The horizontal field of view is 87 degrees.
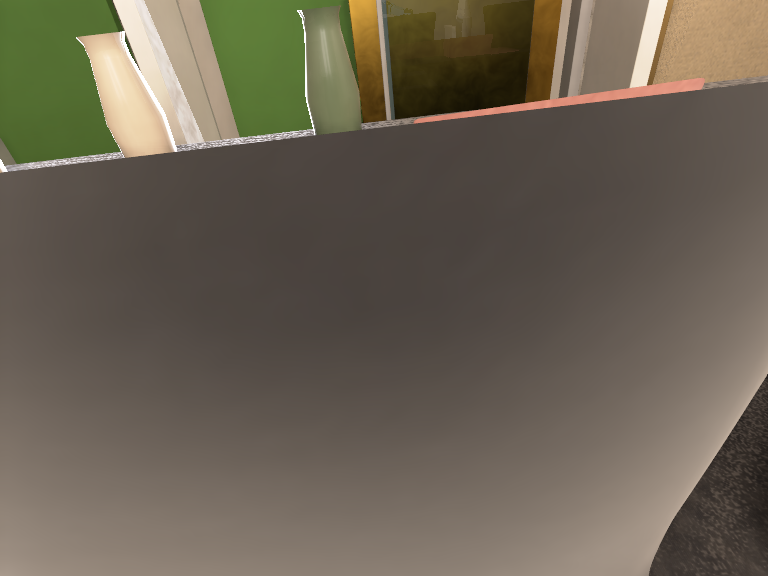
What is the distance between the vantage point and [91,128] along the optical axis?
1196 mm

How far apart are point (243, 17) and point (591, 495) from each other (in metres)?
1.27

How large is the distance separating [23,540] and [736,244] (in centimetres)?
60.4

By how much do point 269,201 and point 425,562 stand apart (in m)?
0.38

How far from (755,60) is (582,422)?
132.9 centimetres

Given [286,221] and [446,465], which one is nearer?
[286,221]

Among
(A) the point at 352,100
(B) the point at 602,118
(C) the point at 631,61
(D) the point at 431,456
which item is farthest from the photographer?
(C) the point at 631,61

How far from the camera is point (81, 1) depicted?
1.03 meters

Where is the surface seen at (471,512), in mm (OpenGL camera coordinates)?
(77, -197, -355)

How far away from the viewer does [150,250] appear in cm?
23.7

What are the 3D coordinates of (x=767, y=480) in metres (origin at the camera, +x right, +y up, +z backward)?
(0.726, -0.364, -0.768)

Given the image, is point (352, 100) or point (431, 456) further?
point (352, 100)

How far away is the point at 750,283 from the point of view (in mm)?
272

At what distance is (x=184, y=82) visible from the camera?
967 millimetres

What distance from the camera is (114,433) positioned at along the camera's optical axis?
0.29 m

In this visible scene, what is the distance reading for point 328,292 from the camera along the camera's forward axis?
247 millimetres

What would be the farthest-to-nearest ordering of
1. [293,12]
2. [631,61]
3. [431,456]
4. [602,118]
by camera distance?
[293,12], [631,61], [431,456], [602,118]

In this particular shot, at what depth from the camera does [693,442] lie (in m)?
0.35

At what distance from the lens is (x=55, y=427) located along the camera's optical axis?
281 mm

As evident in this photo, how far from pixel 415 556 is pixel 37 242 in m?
0.40

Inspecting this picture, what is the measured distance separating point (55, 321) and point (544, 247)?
0.987ft

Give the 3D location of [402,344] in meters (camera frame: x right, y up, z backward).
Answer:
(0.012, -0.037, -0.264)

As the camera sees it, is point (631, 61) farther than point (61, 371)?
Yes
